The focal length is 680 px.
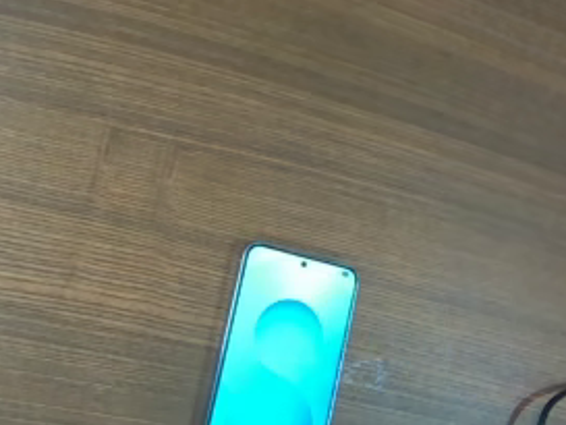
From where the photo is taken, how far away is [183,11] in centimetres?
37.7

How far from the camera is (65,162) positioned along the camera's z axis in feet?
1.125

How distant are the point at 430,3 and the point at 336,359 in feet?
0.753

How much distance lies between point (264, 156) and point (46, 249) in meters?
0.133

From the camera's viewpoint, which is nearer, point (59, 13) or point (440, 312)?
point (59, 13)

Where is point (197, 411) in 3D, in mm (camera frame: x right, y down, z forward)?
(-47, 109, 360)

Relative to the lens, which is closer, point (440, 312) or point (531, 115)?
point (440, 312)

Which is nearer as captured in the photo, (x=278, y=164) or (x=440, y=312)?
(x=278, y=164)

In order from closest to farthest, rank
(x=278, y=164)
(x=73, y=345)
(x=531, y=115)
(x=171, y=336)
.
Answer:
(x=73, y=345)
(x=171, y=336)
(x=278, y=164)
(x=531, y=115)

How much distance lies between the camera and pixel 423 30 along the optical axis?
439mm

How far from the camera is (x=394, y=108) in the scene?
42.6 cm

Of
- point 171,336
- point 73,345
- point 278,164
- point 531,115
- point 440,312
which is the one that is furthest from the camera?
point 531,115

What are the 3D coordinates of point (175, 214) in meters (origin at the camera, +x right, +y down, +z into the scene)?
(-0.060, 0.001, 0.364)

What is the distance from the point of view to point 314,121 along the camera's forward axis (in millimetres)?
403

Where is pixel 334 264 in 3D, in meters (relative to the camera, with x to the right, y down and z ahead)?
(0.028, 0.030, 0.399)

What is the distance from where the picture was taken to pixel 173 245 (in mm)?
363

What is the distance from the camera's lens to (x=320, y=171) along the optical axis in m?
0.402

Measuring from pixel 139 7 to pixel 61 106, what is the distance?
0.072 m

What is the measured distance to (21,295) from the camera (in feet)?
1.076

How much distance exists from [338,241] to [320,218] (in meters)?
0.018

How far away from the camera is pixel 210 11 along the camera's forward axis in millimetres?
383

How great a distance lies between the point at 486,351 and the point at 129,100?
0.267 meters

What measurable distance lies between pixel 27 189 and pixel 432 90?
253mm
